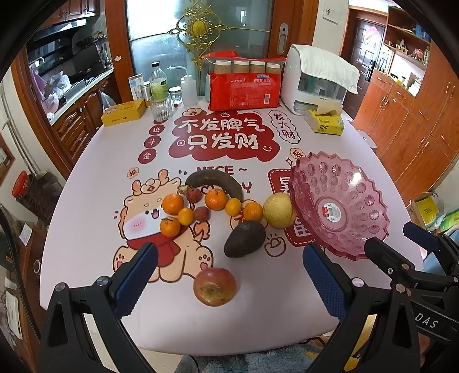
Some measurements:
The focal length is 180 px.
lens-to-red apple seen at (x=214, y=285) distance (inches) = 9
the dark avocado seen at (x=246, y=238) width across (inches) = 2
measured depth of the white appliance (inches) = 21
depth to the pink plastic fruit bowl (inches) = 15
